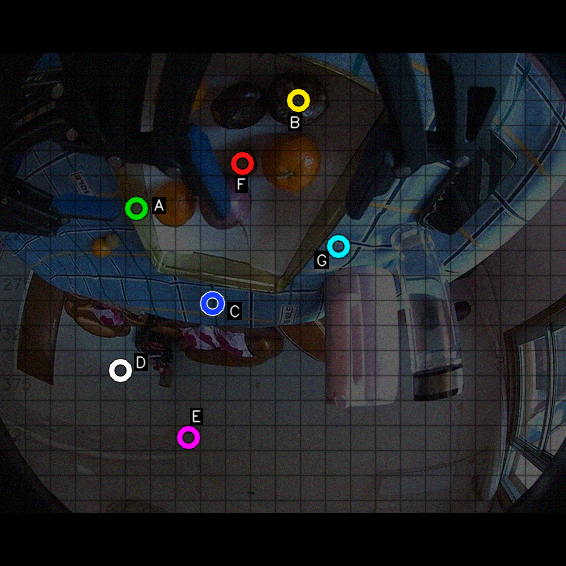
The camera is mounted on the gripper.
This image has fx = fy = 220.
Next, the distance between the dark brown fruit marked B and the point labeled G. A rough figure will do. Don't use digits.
nine inches

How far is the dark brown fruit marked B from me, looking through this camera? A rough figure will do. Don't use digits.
four inches

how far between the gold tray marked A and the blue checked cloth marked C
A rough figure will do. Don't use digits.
eleven inches

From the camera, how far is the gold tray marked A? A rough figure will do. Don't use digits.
seven inches

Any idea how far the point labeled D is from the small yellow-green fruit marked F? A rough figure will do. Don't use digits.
one hundred eighty-three inches

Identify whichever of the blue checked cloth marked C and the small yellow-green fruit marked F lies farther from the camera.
the blue checked cloth

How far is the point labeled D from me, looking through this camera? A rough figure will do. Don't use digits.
one hundred thirteen inches

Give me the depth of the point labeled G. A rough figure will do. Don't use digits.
twelve inches

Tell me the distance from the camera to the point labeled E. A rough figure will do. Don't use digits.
one hundred twelve inches

